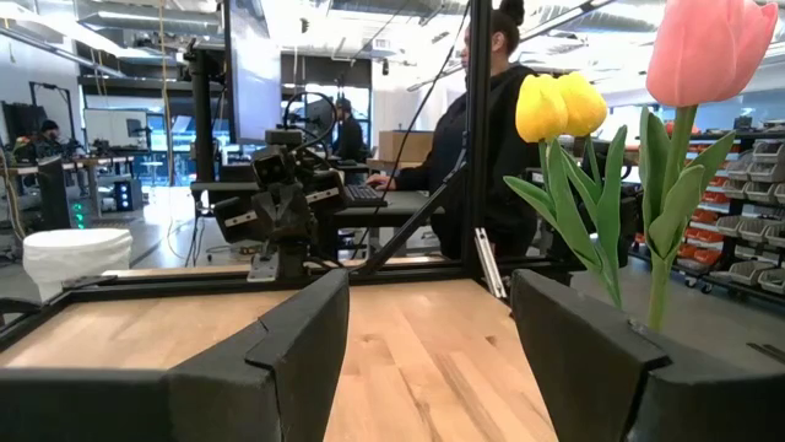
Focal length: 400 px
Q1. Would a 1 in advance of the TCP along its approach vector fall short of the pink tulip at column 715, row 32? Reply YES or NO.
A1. YES.

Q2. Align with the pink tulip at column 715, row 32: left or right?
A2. Right.

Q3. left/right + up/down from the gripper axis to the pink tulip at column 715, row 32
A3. 4.5 in to the right, 2.9 in up.

